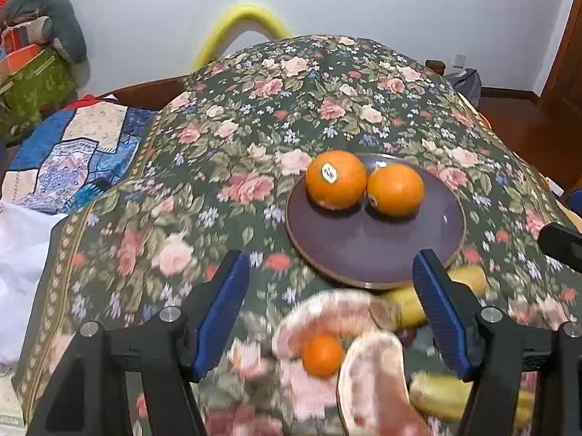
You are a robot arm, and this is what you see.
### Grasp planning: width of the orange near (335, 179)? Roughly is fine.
That'd be about 64 mm.

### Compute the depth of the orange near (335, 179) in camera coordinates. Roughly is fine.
299 mm from the camera.

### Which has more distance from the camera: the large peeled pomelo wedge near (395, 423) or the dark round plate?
The dark round plate is further.

